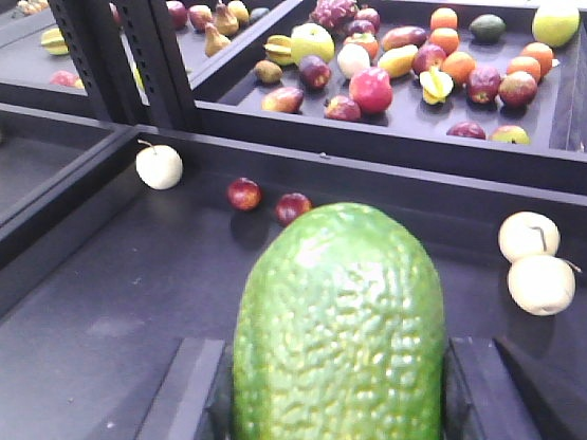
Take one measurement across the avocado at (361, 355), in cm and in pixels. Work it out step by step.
Actual size ≈ 4.9 cm
Endpoints: (233, 355), (443, 355)
Apparent size = 443 - 233 = 210 px
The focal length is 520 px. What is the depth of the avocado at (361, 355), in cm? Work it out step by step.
Depth = focal length × actual size / apparent size = 520 × 4.9 / 210 = 12.1 cm
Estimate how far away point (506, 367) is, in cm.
10.8
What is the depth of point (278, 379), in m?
0.113
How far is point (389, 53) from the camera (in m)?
1.215
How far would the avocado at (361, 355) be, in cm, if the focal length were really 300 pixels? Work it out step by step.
Depth = focal length × actual size / apparent size = 300 × 4.9 / 210 = 7.0 cm
